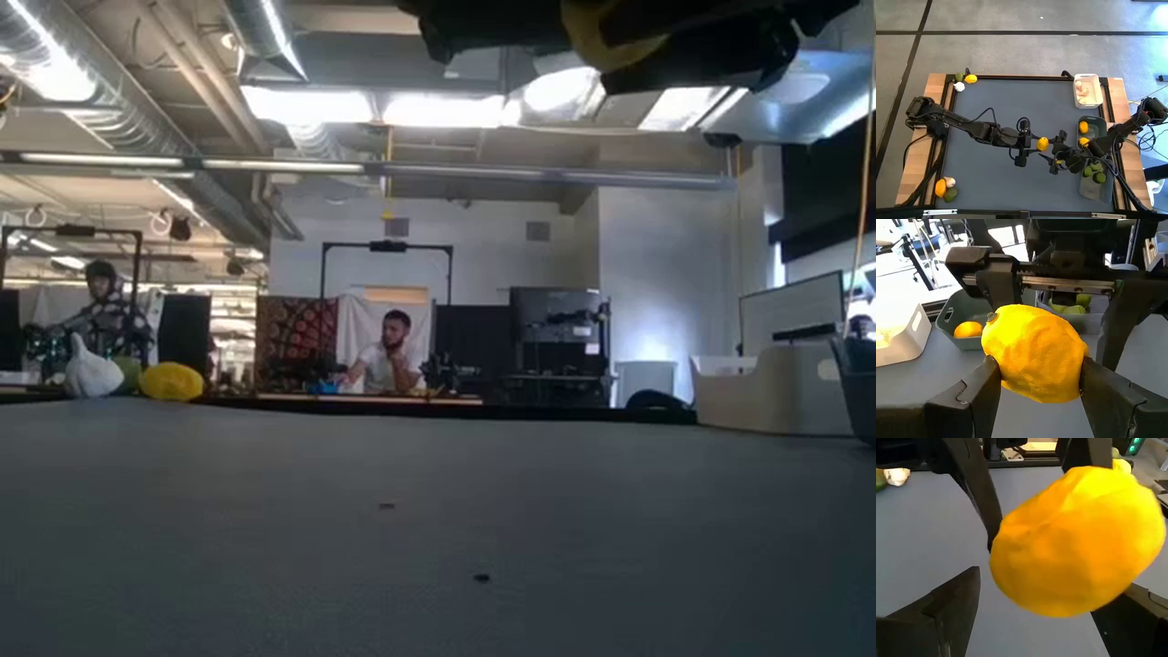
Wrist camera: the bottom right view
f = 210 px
Before I do anything, I need to know how wide the lemon at (1081, 542) is.
The real-world width of the lemon at (1081, 542) is close to 2.4 in.
what is distance of the lemon at (1081, 542) to the camera
The scene depth at the lemon at (1081, 542) is 2.4 in.
